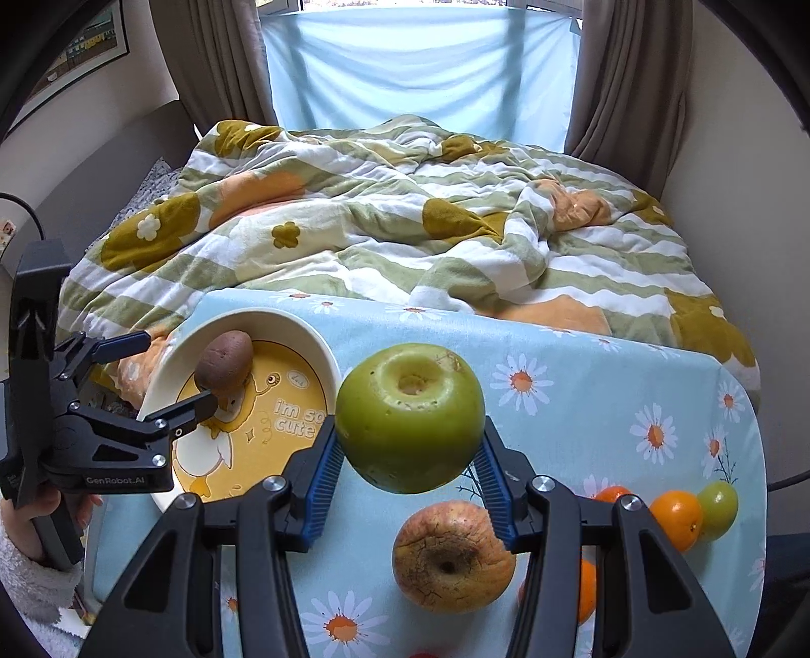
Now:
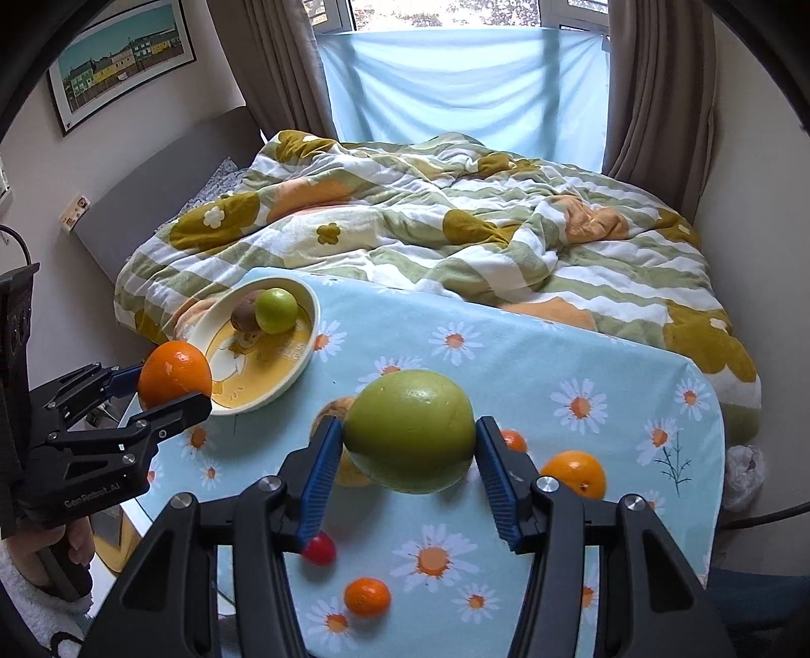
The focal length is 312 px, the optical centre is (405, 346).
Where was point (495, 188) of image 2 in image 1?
[465, 173]
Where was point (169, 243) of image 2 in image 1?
[101, 264]
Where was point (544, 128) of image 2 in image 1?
[504, 108]
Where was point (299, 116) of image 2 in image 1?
[237, 105]
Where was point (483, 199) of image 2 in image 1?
[454, 185]
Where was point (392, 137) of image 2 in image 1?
[338, 123]
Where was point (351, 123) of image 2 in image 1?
[293, 110]
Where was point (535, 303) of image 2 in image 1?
[542, 303]
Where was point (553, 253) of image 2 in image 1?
[545, 244]
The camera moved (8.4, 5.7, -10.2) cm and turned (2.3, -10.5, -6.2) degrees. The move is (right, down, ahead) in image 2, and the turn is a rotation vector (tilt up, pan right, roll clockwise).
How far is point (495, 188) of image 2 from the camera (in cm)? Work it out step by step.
Same point in image 1: (465, 173)
Lens distortion: too large to triangulate
Depth by eye ~ 85.3 cm
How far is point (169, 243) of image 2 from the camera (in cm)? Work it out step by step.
Same point in image 1: (101, 264)
Lens distortion: too large to triangulate
Depth by eye ~ 75.6 cm
